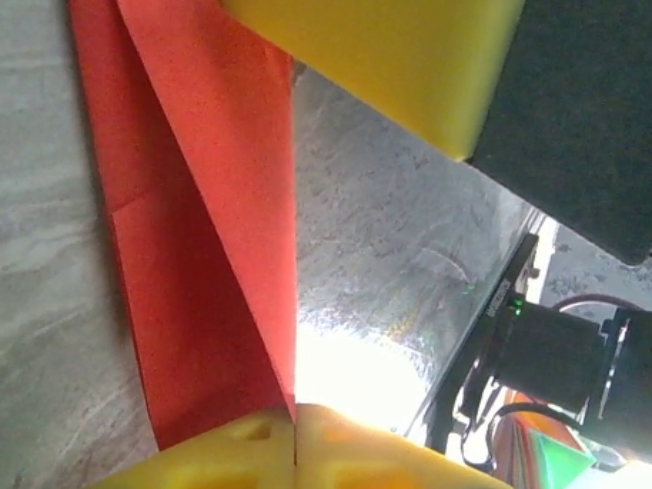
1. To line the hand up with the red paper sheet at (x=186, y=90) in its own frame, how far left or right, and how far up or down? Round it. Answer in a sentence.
Move 0.01 metres left and 0.06 metres up.
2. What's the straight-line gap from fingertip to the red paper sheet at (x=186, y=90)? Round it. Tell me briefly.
About 0.06 metres.
